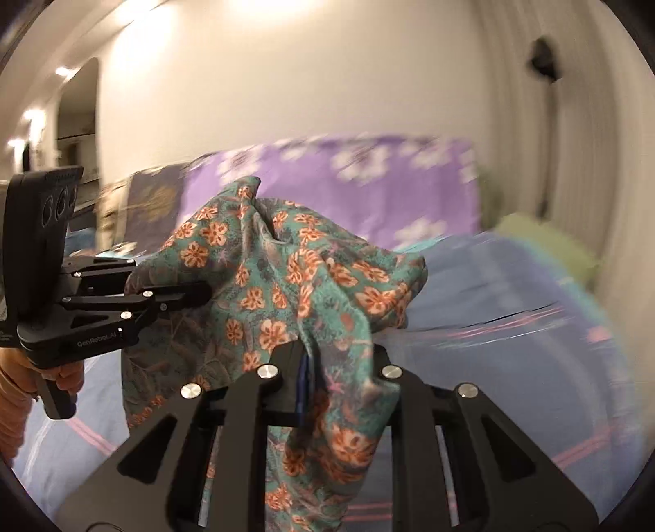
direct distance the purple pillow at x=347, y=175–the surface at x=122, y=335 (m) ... 1.060
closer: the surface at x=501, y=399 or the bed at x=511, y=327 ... surface at x=501, y=399
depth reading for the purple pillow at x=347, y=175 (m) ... 1.059
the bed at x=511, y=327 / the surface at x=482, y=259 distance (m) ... 0.247
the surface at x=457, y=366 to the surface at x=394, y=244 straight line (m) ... 0.732
